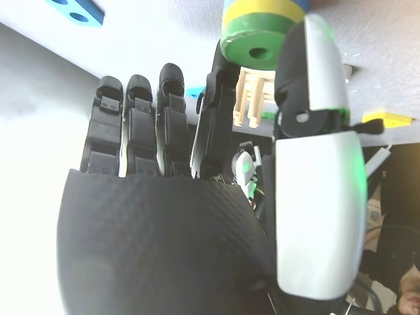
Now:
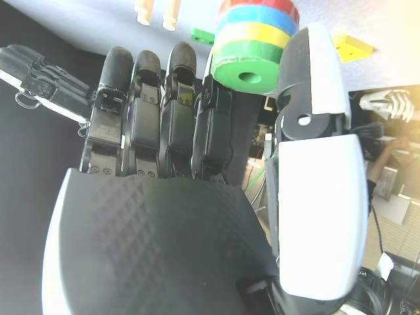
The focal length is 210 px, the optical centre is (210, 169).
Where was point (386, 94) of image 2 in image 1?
out of view
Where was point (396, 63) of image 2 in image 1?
out of view
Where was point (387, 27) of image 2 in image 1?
out of view
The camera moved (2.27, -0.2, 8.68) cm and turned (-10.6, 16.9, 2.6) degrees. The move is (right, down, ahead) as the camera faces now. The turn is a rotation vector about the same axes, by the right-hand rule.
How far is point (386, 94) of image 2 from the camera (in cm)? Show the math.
In image 1: out of view, so can't triangulate
Estimated depth ≈ 80.6 cm
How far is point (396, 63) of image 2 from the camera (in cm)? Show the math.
In image 1: out of view, so can't triangulate
Estimated depth ≈ 23.6 cm
